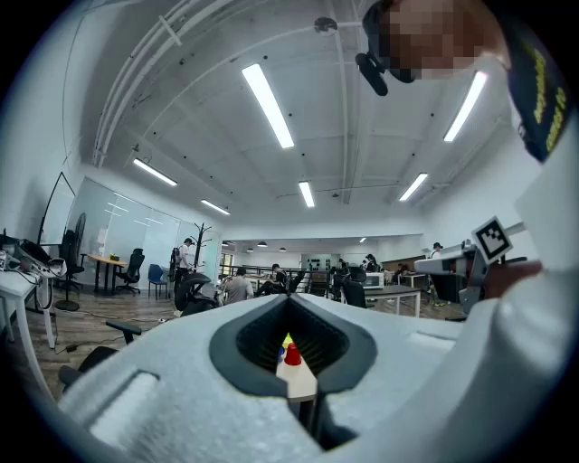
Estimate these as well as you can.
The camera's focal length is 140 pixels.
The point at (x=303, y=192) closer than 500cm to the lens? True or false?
True
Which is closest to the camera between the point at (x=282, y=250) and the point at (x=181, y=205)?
The point at (x=181, y=205)
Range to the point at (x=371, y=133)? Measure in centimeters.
Roughly 212cm
